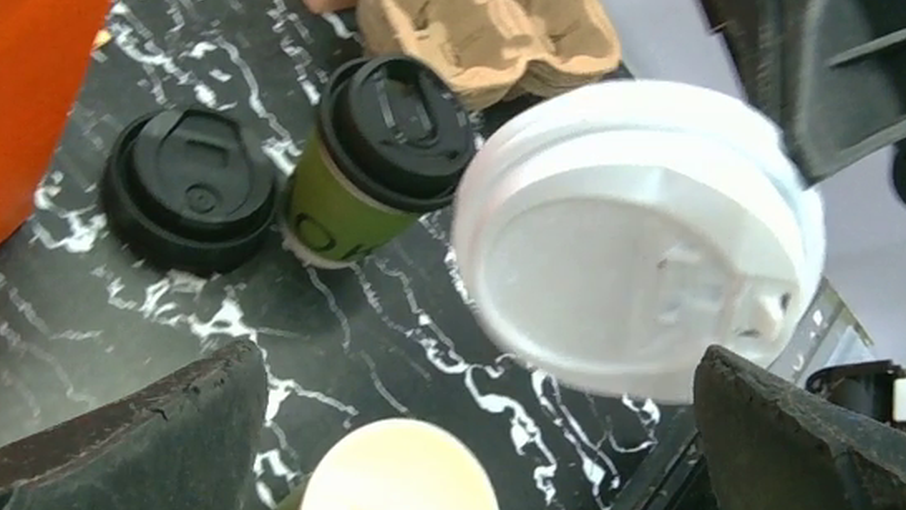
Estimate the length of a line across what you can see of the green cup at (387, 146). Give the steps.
Actual size ~ 12.8 cm
Endpoints: (332, 266), (424, 67)
Apparent size = sqrt((424 - 332)**2 + (266 - 67)**2) = 219 px
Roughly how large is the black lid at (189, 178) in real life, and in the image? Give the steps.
Actual size ~ 8.7 cm
Endpoints: (176, 268), (200, 111)
Apparent size = sqrt((200 - 176)**2 + (268 - 111)**2) = 159 px
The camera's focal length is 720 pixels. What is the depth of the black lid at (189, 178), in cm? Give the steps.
Distance from the camera = focal length * actual size / apparent size = 720 * 8.7 / 159 = 39.4 cm
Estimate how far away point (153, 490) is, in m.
0.099
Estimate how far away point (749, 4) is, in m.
0.184
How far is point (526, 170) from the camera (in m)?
0.154
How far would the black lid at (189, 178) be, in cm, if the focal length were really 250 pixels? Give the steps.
Distance from the camera = focal length * actual size / apparent size = 250 * 8.7 / 159 = 13.7 cm
